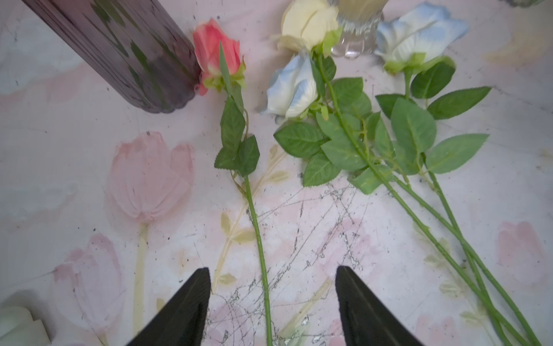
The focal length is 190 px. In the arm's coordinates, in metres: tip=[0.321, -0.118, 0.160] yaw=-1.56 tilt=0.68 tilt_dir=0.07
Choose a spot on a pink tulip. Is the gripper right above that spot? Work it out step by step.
Pink tulip: pixel (89, 291)
Spot straight below the gripper: (278, 240)
Offset right in the picture: about -0.227 m
Offset up in the picture: about -0.057 m
Picture right, in the arm's axes = (cos(yaw), sin(yaw)) = (cos(-1.56), sin(-1.56)) = (0.011, -1.000)
Picture up, in the arm's axes = (-sin(yaw), cos(yaw)) = (1.000, 0.011)
Move = offset right * picture right + offset up * picture up = -0.227 * (0.011, -1.000) + (-0.057) * (1.000, 0.011) = (-0.059, 0.226) m
Target = tip + move = (0.321, -0.118) + (-0.059, 0.226) = (0.262, 0.108) m
Length of the move = sqrt((-0.059)^2 + 0.226^2) = 0.234 m
Lined up (within 0.02 m)? 0.234 >= 0.02, so no
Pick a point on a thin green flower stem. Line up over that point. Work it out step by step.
Thin green flower stem: pixel (246, 180)
Spot straight below the gripper: (278, 240)
Offset right in the picture: about -0.037 m
Offset up in the picture: about 0.064 m
Picture right, in the arm's axes = (cos(yaw), sin(yaw)) = (cos(-1.56), sin(-1.56)) = (0.011, -1.000)
Picture up, in the arm's axes = (-sin(yaw), cos(yaw)) = (1.000, 0.011)
Move = offset right * picture right + offset up * picture up = -0.037 * (0.011, -1.000) + 0.064 * (1.000, 0.011) = (0.064, 0.038) m
Target = tip + move = (0.321, -0.118) + (0.064, 0.038) = (0.385, -0.080) m
Length of the move = sqrt(0.064^2 + 0.038^2) = 0.074 m
Lined up before the move (within 0.02 m)? 0.074 >= 0.02, so no
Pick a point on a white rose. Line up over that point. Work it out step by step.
White rose: pixel (310, 16)
Spot straight below the gripper: (278, 240)
Offset right in the picture: about 0.037 m
Offset up in the picture: about 0.230 m
Picture right, in the arm's axes = (cos(yaw), sin(yaw)) = (cos(-1.56), sin(-1.56)) = (0.011, -1.000)
Picture up, in the arm's axes = (-sin(yaw), cos(yaw)) = (1.000, 0.011)
Move = offset right * picture right + offset up * picture up = 0.037 * (0.011, -1.000) + 0.230 * (1.000, 0.011) = (0.230, -0.034) m
Target = tip + move = (0.321, -0.118) + (0.230, -0.034) = (0.551, -0.152) m
Length of the move = sqrt(0.230^2 + (-0.034)^2) = 0.232 m
Lined up before the move (within 0.02 m)? 0.232 >= 0.02, so no
